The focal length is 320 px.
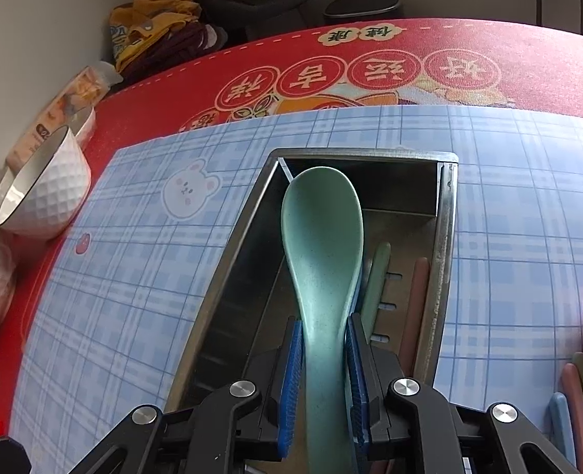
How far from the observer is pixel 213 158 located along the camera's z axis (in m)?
0.258

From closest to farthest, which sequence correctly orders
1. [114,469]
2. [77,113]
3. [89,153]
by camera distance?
[114,469]
[89,153]
[77,113]

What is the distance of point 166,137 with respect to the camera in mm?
318

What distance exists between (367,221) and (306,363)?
0.091 meters

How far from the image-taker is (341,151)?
0.154 meters

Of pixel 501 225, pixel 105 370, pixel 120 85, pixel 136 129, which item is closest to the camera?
pixel 501 225

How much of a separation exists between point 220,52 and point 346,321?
46.0 cm

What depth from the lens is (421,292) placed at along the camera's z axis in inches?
5.41

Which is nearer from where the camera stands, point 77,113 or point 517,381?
point 517,381

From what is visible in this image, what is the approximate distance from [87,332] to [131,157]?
20.3 cm

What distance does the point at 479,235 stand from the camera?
0.145 meters

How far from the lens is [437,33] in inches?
10.77

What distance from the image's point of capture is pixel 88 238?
27.4cm

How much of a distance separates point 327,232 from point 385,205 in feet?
0.155

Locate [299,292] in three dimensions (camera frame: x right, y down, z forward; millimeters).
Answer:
(3, 23, 131)

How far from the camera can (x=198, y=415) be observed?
0.067 metres

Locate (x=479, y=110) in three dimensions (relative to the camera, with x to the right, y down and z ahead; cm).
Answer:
(13.5, -9.5, 19.1)

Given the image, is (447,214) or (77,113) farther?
(77,113)

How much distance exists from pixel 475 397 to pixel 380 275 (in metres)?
0.074

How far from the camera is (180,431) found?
0.067 m

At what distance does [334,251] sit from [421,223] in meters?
0.057

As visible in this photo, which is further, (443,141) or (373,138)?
(373,138)

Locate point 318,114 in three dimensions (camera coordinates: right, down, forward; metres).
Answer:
(0.020, -0.099, 0.244)
